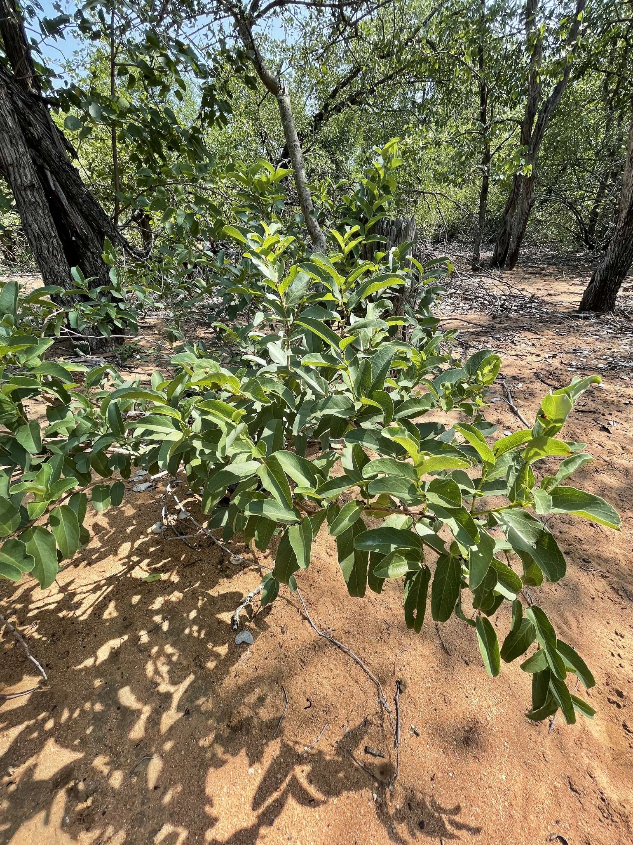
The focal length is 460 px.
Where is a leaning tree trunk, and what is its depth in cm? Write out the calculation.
Location: (514, 222)
Edges: (500, 269), (533, 165)
Span in pixels = sqrt((533 - 500)^2 + (269 - 165)^2) = 109 px
Physical span: about 100.8 cm
Depth = focal length * physical span / span in pixels = 460 * 100.8 / 109 = 425.4 cm
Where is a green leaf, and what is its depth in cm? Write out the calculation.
Location: (533, 541)
Edges: (503, 511), (564, 574)
Span in pixels = sqrt((564 - 503)^2 + (574 - 511)^2) = 88 px
Physical span: about 8.4 cm
Depth = focal length * physical span / span in pixels = 460 * 8.4 / 88 = 43.9 cm
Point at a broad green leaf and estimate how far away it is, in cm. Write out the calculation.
Location: (353, 559)
Edges: (350, 525), (356, 596)
Span in pixels = sqrt((356 - 350)^2 + (596 - 525)^2) = 71 px
Physical span: about 8.4 cm
Depth = focal length * physical span / span in pixels = 460 * 8.4 / 71 = 54.4 cm
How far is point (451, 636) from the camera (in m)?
0.856
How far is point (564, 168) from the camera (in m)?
5.104
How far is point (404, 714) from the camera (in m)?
0.746
